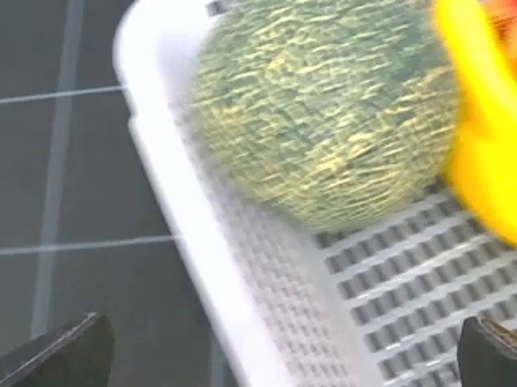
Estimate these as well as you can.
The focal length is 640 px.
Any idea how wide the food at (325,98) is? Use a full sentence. A gripper closing on the food at (325,98) needs an opening of about 0.108 metres.
